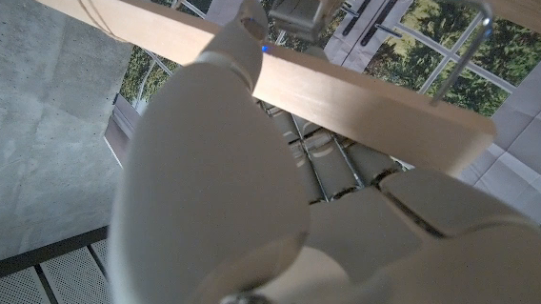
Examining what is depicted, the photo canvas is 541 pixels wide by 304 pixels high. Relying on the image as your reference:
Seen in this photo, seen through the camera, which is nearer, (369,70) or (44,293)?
(369,70)

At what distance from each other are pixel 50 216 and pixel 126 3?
51.74 inches

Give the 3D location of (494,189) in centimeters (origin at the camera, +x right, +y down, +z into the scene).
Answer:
(40.6, 6.2, 37.6)

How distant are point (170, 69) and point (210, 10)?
218 millimetres

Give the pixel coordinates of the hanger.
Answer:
(356,96)

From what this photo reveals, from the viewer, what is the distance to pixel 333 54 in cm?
47.9

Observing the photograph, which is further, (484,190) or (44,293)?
(44,293)

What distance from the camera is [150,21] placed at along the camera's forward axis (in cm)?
15.8

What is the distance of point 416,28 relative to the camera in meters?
0.416

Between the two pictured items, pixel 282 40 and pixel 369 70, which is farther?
pixel 282 40

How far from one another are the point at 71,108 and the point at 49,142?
0.505ft

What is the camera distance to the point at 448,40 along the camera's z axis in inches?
15.66

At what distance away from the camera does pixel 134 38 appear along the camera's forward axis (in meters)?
0.178

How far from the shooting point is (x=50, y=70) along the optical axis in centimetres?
71.5

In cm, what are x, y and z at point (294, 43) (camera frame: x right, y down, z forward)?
(6.1, -24.6, 51.8)

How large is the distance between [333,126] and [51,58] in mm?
980

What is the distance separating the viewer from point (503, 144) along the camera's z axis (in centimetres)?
37.2

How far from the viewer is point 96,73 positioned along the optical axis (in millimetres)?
819
